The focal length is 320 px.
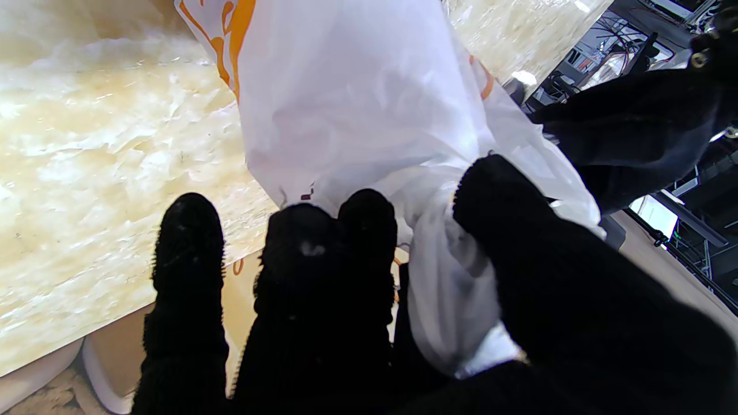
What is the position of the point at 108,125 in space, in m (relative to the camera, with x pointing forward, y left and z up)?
(0.195, 0.154, 0.050)

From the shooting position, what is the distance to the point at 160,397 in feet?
0.278

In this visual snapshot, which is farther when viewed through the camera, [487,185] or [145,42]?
[145,42]

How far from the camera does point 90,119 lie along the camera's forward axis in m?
0.186

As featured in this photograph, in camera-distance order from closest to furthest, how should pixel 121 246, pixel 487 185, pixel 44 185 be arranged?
pixel 487 185, pixel 44 185, pixel 121 246

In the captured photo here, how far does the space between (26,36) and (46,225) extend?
0.140m

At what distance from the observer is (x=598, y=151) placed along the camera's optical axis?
16.3 centimetres

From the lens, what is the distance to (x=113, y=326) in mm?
376

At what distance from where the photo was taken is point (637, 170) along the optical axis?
0.174 meters

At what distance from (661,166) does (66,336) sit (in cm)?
53.3

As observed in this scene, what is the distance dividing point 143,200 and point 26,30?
0.149 m

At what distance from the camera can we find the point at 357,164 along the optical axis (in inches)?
4.50

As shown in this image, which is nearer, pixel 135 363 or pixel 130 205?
pixel 130 205

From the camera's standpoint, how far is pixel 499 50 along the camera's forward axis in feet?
1.636

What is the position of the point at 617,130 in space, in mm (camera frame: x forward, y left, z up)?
(159, -135, 39)

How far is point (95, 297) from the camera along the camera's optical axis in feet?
1.056

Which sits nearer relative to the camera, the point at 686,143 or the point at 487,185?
the point at 487,185

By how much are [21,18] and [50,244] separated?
0.173 meters

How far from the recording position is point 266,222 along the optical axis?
442mm

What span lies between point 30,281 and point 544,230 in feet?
1.169

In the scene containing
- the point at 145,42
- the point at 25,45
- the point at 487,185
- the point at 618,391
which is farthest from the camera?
the point at 145,42

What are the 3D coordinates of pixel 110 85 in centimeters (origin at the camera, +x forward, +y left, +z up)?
(17.8, 13.9, 6.9)
